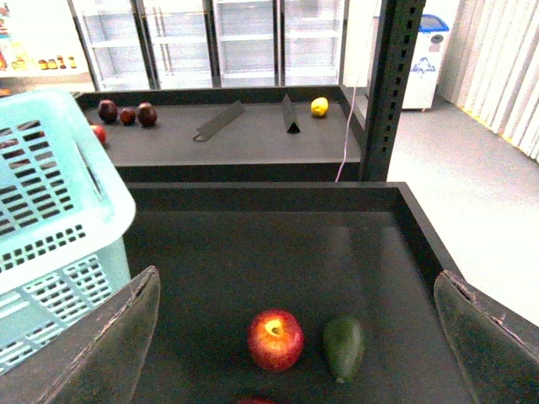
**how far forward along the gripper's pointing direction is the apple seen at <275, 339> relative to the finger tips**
0.227 meters.

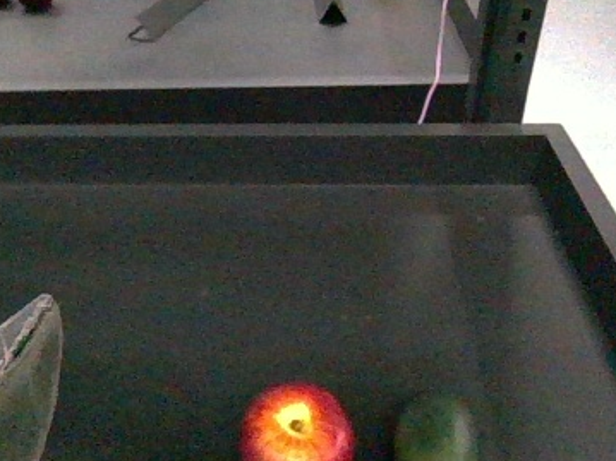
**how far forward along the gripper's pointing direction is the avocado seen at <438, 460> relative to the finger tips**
0.230 meters.

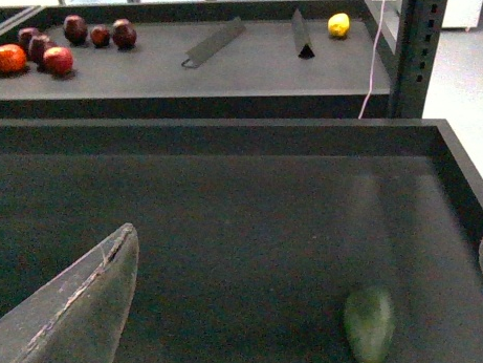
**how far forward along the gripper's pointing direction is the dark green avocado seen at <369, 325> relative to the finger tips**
0.229 meters.

